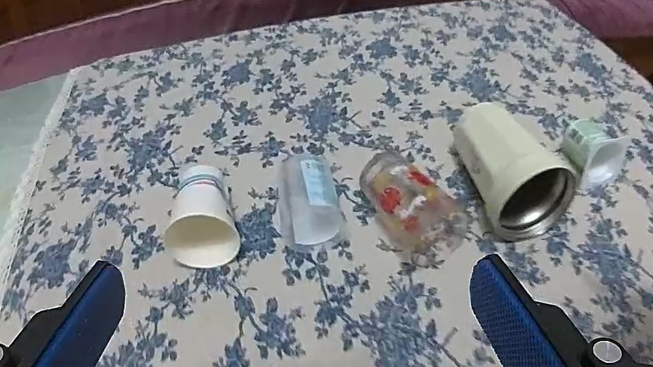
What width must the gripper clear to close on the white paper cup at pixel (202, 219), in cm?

I'd estimate 6.0 cm.

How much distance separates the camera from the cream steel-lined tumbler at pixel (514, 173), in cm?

34.3 cm, roughly.

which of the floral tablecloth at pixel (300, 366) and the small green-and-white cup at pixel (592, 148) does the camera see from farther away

Looks like the small green-and-white cup.

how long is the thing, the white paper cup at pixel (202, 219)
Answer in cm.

It measures roughly 10.4 cm.

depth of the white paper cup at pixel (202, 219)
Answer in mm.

The white paper cup at pixel (202, 219) sits about 367 mm away.

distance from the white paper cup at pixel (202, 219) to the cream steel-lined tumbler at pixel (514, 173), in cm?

27.7 cm or so.

